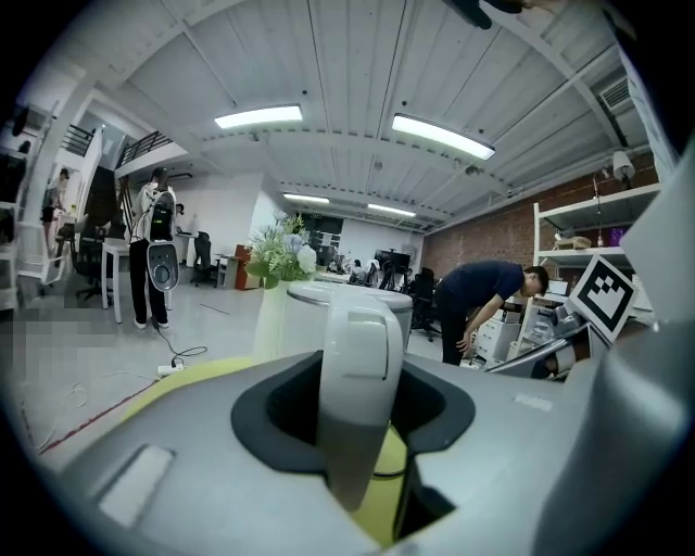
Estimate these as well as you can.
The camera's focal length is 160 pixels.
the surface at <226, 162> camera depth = 108.2 in
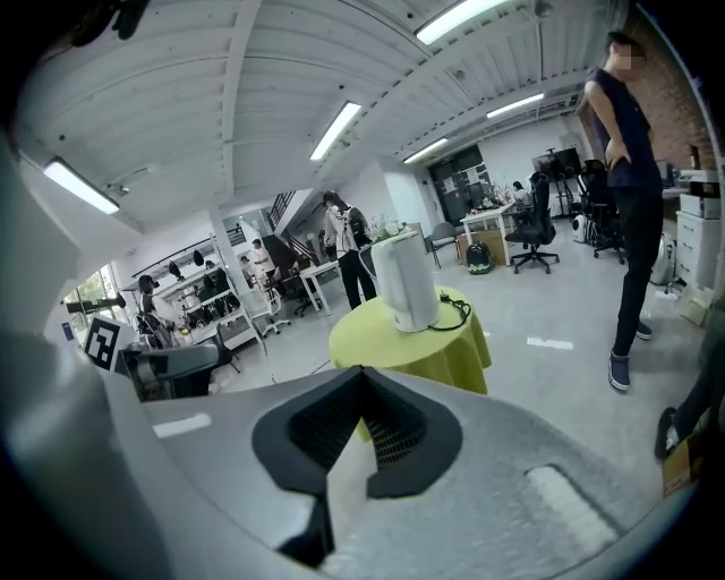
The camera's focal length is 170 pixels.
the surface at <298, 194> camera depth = 179.2 in
